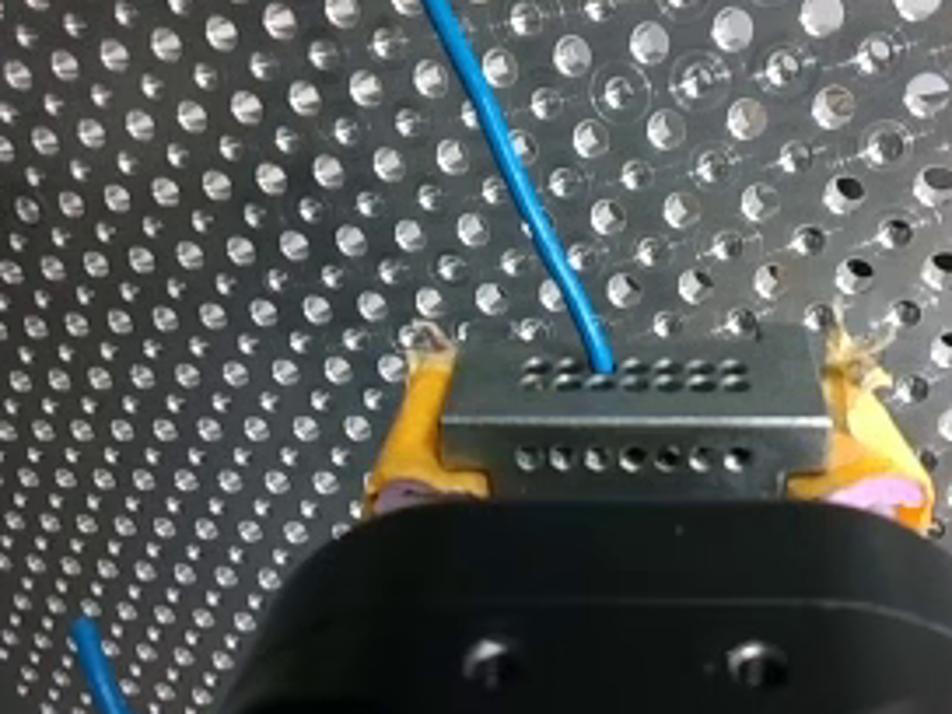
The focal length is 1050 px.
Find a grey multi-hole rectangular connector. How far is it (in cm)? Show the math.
Location: (701, 425)
Edge pixels: (442, 430), (822, 408)
Size in the image = √((822 - 442)² + (430 - 408)²) = 381 px
Real size ≈ 4.3 cm
Distance from the camera = focal length · real size / size in the image = 1050 · 4.3 / 381 = 11.9 cm
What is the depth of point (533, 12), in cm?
24.9
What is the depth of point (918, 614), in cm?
7.8
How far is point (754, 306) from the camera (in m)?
0.26
